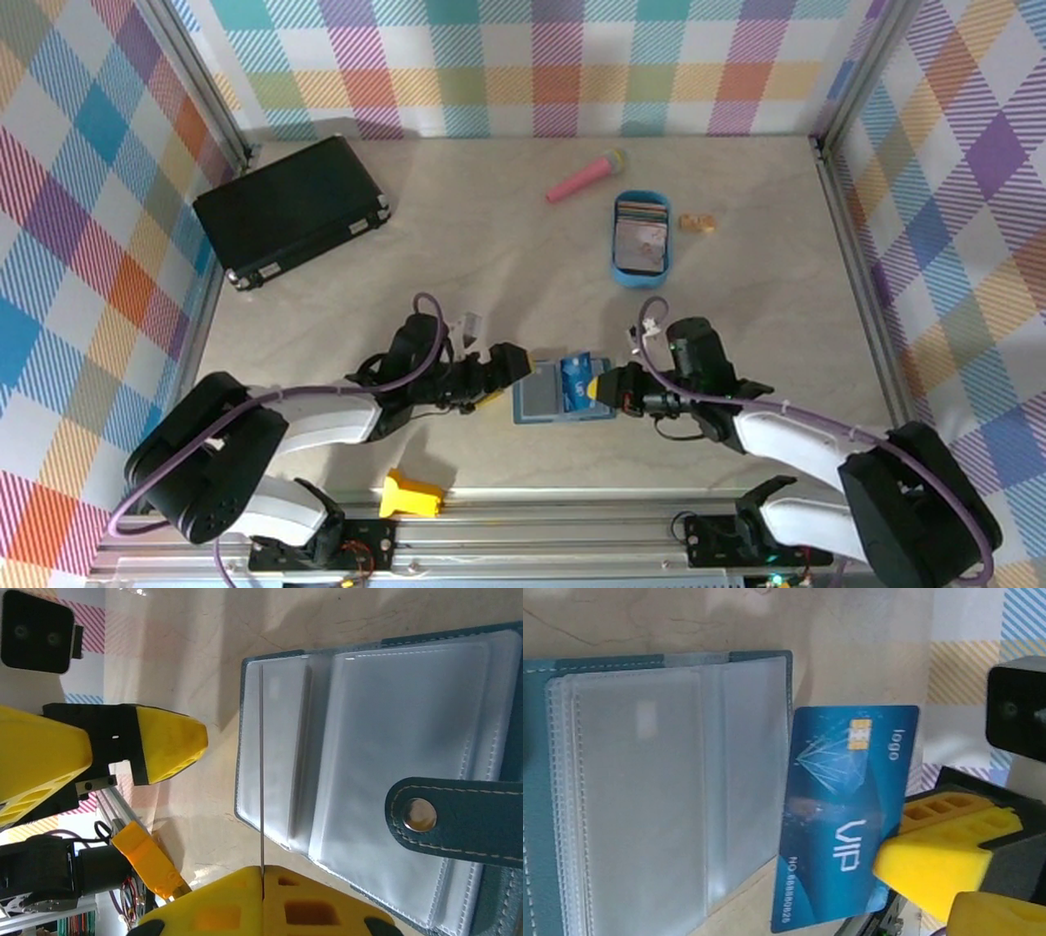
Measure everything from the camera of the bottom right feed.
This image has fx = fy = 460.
I want to know the distance between the gripper fingertips and the blue VIP credit card located at (847, 814). Answer in inches.
3.3 in
With a tolerance of 0.5 in, is the gripper pointed at the teal wallet located at (635, 825)? True or false?
false
What's the approach-axis offset to the teal wallet located at (635, 825) from the fingertips (inches)?
1.8 in
